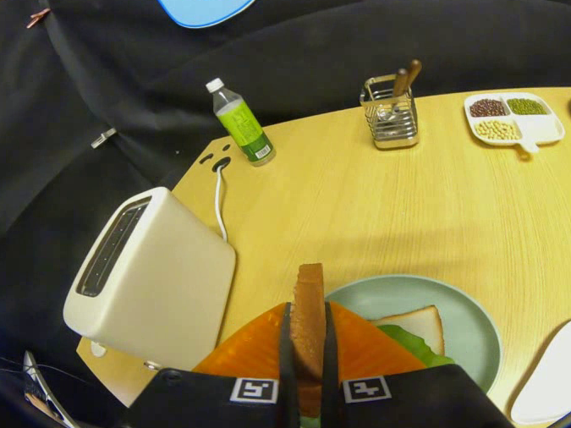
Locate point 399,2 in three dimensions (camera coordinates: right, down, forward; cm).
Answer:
(20.9, -46.5, 34.4)

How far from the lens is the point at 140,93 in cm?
75.5

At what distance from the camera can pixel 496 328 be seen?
162 millimetres

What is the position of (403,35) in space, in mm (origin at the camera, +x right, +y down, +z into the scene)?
(228, -409, 407)

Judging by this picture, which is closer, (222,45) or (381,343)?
(381,343)

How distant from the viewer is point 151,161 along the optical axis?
37.66 inches

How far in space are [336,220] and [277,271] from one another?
0.11m

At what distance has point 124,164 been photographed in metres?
0.91

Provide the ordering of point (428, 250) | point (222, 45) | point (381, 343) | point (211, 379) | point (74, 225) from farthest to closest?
1. point (74, 225)
2. point (222, 45)
3. point (428, 250)
4. point (381, 343)
5. point (211, 379)

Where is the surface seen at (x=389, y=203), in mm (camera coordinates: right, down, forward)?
(135, -15, 344)

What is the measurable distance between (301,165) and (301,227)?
16.7cm

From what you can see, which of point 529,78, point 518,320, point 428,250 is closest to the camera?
point 518,320

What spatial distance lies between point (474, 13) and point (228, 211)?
67.0 cm

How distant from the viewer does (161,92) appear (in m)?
0.73

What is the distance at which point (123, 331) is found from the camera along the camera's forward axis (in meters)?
0.20

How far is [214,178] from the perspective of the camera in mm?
641

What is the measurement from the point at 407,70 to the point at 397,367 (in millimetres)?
343

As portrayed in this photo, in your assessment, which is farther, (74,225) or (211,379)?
(74,225)

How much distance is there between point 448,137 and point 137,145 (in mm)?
992

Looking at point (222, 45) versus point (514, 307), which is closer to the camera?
point (514, 307)

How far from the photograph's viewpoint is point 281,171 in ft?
1.72

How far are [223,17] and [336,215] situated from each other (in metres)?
0.58

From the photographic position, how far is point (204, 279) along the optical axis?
30.2 centimetres
